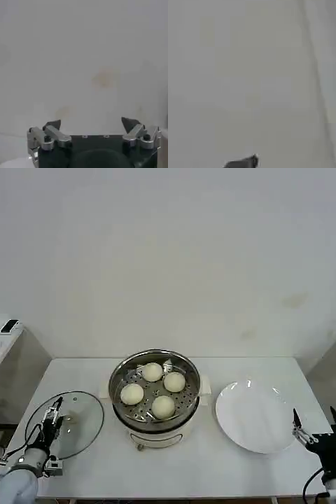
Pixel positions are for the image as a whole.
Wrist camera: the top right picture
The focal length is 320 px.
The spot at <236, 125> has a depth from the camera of 55 centimetres.
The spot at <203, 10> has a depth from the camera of 54 centimetres.
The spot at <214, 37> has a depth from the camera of 54 centimetres.
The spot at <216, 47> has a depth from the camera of 54 centimetres.
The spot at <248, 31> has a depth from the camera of 54 centimetres.
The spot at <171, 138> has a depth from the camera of 55 centimetres.
